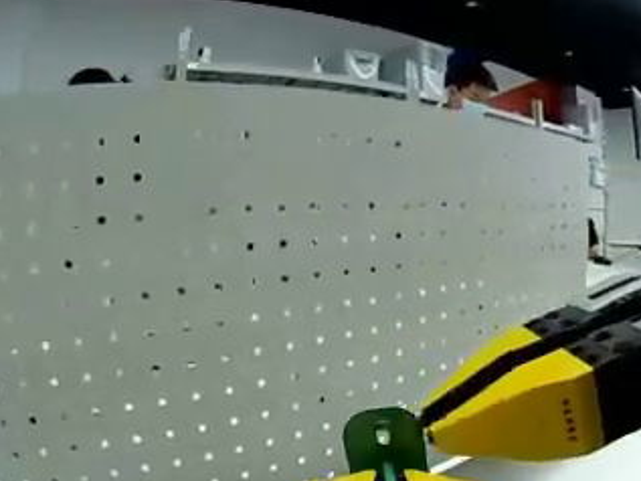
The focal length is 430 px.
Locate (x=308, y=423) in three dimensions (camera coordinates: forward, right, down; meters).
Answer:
(0.328, -0.013, 0.148)

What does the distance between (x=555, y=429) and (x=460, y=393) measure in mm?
42

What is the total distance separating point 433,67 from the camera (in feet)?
9.431

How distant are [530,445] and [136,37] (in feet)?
9.983

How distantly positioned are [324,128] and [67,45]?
9.265ft

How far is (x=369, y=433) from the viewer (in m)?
0.118

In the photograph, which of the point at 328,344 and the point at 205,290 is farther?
the point at 328,344

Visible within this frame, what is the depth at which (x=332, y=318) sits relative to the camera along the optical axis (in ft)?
1.088

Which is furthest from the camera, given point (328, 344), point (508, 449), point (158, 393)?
point (328, 344)

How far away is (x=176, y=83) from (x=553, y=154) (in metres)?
0.413

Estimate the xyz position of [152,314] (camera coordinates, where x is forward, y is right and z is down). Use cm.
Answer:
(27.2, -11.5, 4.7)

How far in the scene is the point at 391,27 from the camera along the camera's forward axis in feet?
10.747

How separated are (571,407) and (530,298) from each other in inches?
15.70

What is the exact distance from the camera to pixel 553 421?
0.087 metres

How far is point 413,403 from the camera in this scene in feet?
1.224

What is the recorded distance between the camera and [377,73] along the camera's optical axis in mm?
2700

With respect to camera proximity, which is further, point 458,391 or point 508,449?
point 458,391

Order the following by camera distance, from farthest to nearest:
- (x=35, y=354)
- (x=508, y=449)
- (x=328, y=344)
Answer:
(x=328, y=344)
(x=35, y=354)
(x=508, y=449)

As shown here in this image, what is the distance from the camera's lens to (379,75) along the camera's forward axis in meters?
2.776

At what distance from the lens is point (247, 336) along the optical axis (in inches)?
11.90

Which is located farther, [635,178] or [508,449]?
[635,178]

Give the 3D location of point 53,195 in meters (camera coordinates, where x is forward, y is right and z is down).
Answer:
(0.239, -0.175, -0.032)

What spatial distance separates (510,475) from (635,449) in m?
0.167
